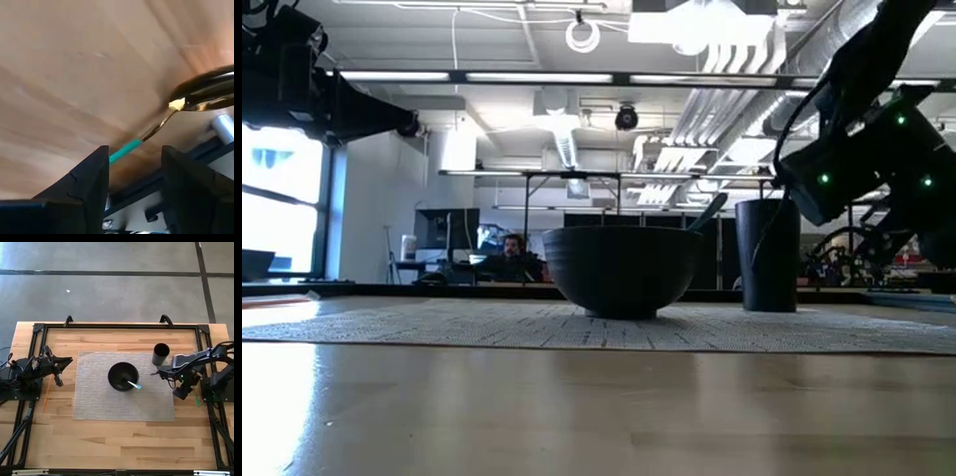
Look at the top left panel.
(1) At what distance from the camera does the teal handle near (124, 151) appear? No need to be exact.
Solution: approx. 13 centimetres
